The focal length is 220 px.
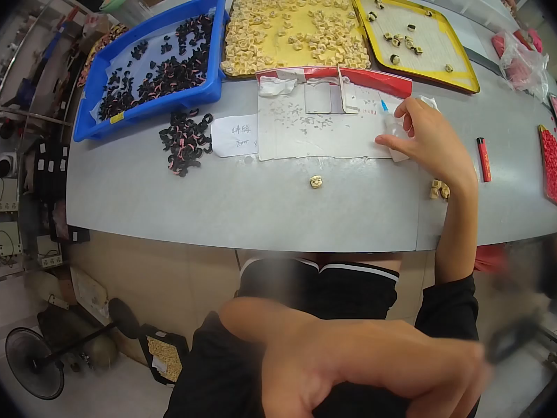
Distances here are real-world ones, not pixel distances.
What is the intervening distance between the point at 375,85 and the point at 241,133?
8.40 inches

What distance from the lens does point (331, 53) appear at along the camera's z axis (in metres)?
0.27

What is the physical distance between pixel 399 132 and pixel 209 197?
0.29m

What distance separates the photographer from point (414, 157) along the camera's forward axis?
0.20m

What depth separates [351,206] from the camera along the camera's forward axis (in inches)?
11.11

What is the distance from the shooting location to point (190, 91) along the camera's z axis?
0.796 feet

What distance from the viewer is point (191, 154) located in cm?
30.1

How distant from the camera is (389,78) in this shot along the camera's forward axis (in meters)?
0.24

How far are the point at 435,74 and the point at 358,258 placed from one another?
404 millimetres

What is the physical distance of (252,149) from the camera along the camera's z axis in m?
0.30

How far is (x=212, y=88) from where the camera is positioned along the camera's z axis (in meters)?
0.24

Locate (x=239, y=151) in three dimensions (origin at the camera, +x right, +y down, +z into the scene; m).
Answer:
(-0.056, -0.083, 0.297)

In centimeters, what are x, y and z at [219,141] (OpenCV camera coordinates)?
(-8.5, -9.6, 28.9)

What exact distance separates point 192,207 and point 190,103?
0.16 meters

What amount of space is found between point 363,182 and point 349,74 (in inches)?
6.13

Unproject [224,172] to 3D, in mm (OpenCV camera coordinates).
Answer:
(-79, -53, 303)

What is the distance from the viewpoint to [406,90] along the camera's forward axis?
0.794 feet
